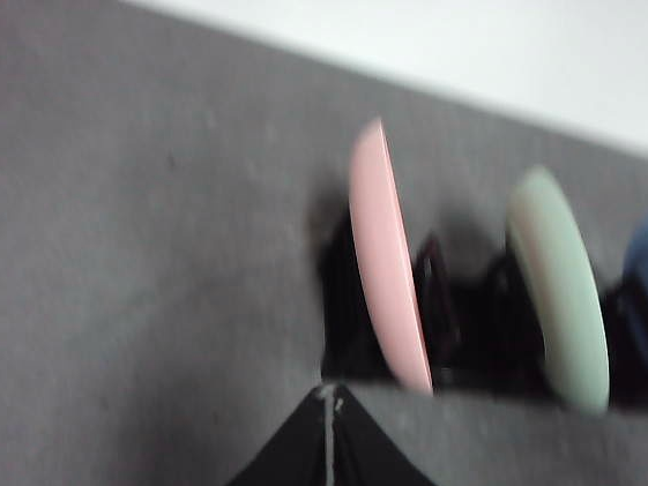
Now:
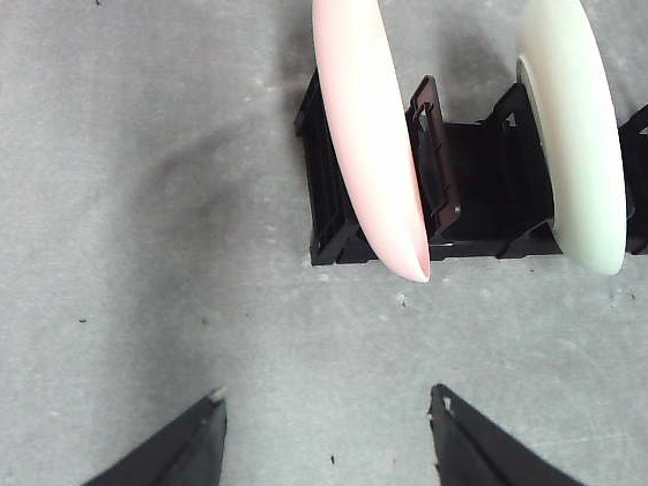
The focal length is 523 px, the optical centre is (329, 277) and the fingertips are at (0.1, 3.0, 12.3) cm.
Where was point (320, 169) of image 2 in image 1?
[337, 300]
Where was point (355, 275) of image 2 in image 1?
[361, 391]
